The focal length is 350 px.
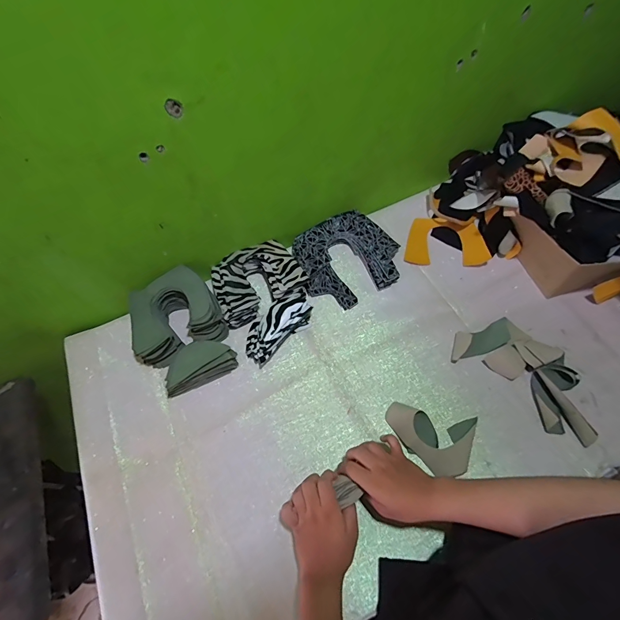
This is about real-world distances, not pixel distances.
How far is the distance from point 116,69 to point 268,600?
69.1 centimetres

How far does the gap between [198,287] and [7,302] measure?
29.1 centimetres

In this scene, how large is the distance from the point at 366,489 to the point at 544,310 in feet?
1.51

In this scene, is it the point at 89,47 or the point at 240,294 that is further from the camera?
the point at 240,294

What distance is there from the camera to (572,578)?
21.7 centimetres

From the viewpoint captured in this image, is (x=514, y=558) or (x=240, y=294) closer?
(x=514, y=558)

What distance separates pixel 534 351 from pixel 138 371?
0.68 m

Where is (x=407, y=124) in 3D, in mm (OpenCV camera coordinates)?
(183, -347, 657)

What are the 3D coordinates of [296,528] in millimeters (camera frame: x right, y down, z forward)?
(-18, 291, 467)

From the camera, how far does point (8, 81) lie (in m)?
0.37

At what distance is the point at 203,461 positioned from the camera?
1.838 ft

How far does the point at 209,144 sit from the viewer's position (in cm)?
50.0

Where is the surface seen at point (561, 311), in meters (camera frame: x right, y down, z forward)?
(0.458, 0.002, 0.640)

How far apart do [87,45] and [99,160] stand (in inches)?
4.96

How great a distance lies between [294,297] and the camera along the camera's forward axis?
0.64 metres

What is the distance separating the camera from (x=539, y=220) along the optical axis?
58.8cm

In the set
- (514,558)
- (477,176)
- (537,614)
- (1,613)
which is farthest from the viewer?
(477,176)

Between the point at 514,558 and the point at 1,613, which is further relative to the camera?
the point at 1,613

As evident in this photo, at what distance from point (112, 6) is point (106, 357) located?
518 mm

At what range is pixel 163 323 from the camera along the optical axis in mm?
633

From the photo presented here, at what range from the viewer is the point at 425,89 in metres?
0.60

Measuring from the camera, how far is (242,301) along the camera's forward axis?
639 mm

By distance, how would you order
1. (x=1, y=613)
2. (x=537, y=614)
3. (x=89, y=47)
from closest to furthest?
(x=537, y=614) < (x=89, y=47) < (x=1, y=613)
